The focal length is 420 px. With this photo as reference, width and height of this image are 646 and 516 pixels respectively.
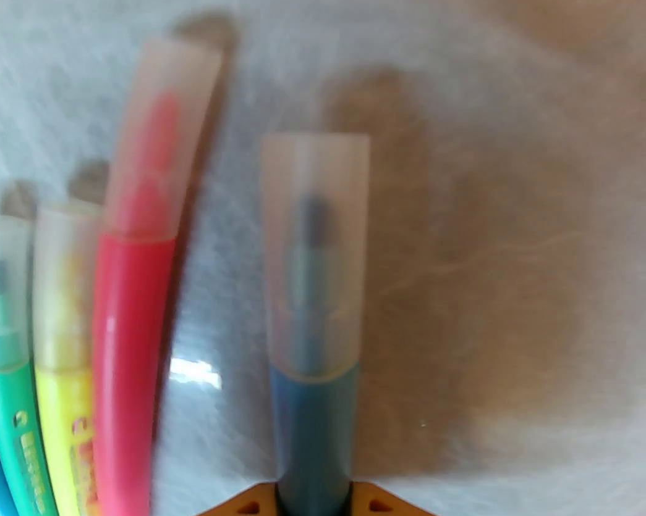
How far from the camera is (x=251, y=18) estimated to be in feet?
0.227

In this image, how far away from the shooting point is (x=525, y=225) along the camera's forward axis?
7.9cm

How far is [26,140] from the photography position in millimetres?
73

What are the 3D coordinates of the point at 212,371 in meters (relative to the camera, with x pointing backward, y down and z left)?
(-0.087, 0.025, 0.024)

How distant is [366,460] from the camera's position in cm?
9.3

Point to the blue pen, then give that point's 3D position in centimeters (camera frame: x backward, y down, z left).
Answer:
(314, 432), at (-6.5, 2.9, 0.1)

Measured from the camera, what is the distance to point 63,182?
76 mm

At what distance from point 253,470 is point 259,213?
0.064m

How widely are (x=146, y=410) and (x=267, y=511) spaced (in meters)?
0.034

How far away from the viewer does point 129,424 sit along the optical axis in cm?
7.8

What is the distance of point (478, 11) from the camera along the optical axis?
2.69 inches

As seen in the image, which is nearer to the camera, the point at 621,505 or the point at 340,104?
the point at 340,104

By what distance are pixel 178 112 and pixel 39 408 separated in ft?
0.282

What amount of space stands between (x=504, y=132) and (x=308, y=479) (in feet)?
0.252

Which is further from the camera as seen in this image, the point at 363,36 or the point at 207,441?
the point at 207,441

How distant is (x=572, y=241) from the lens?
0.080m

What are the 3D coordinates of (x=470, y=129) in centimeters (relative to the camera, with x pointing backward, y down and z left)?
(-7.5, -2.5, -2.9)
